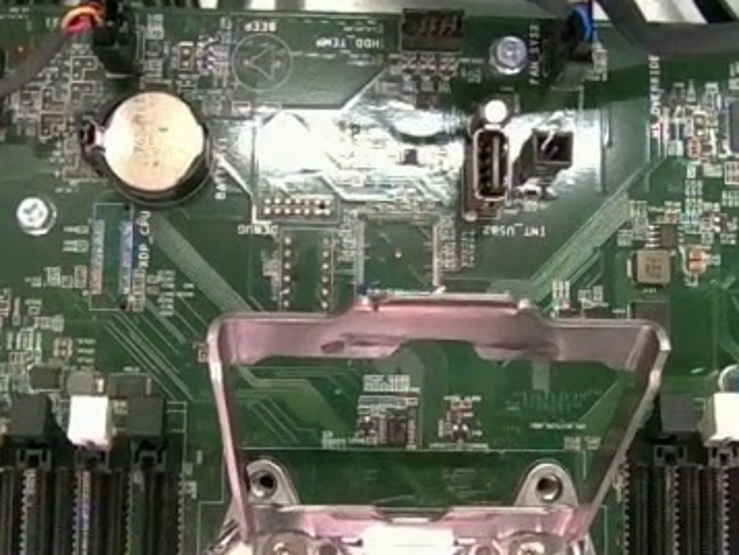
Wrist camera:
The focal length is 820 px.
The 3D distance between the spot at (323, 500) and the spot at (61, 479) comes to 50 millimetres.
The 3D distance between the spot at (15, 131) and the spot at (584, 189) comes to 117 millimetres.
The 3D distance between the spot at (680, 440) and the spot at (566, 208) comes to 52 millimetres.
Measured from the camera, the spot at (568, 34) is 161 millimetres away.
